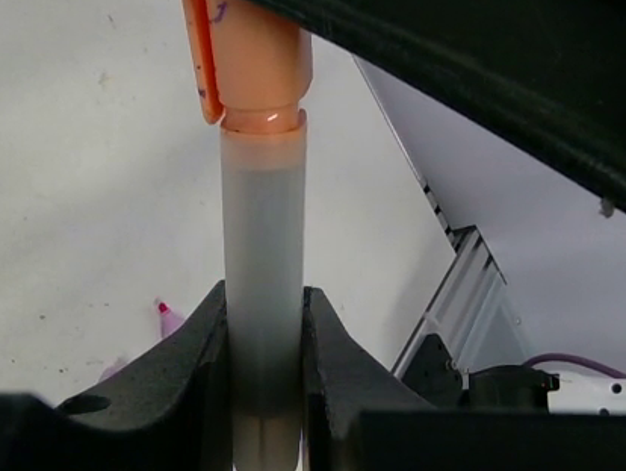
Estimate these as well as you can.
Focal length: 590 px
Answer this for the image: point column 487, row 6 closer to the camera than point column 499, row 303?
A: Yes
B: No
Answer:
A
Guess how far the pale barrel at column 265, row 253 is from the lens.
A: 2 inches
B: 4 inches
Answer:
B
What is the direct line distance between the pale barrel at column 265, row 253 and point column 487, row 6? [inches] Round it.
Answer:
2 inches
Is point column 601, row 158 less than 1 inch out from the lens?
A: Yes
B: No
Answer:
B
I'd like to know the distance between point column 102, row 11 and point column 505, row 114.
A: 3 inches
B: 2 inches
C: 7 inches
D: 16 inches
Answer:
D
